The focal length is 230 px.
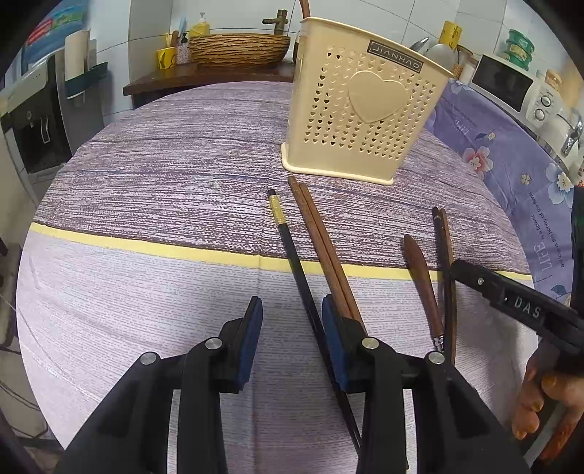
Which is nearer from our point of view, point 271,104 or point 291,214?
point 291,214

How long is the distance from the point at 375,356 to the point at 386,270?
0.11 m

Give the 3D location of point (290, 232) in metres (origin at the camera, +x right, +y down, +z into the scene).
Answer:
(-0.002, -0.009, 0.171)

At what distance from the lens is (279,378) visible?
10.8 centimetres

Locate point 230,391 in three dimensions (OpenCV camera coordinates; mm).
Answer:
(-21, 50, 62)

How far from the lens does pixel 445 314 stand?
0.14 meters

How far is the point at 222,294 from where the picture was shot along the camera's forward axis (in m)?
0.13

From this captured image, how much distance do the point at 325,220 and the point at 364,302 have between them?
76 millimetres

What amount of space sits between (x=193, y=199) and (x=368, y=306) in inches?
6.33

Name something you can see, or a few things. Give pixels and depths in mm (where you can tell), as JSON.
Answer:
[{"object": "cream utensil holder", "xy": [361, 109], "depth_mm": 162}, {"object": "wooden-handled spoon", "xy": [419, 274], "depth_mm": 161}, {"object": "gold band", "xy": [277, 210]}, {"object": "desk", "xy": [145, 291], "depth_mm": 122}]

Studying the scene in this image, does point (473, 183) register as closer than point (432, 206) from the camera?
No

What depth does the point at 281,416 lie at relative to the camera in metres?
0.10

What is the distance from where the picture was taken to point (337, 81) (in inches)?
5.55

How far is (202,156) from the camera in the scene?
0.21 m

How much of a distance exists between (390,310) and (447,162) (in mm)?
371

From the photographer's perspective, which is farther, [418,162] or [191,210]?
[418,162]

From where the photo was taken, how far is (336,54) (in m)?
0.12

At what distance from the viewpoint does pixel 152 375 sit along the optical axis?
5.5 cm
